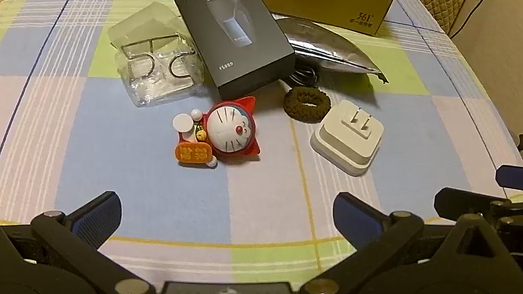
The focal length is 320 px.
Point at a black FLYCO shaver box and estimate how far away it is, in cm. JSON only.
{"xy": [244, 49], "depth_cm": 28.9}
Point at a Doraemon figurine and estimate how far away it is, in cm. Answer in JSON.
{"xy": [223, 132], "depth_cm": 26.2}
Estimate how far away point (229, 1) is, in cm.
30.8
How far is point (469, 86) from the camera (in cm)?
42.5
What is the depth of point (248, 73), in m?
0.283
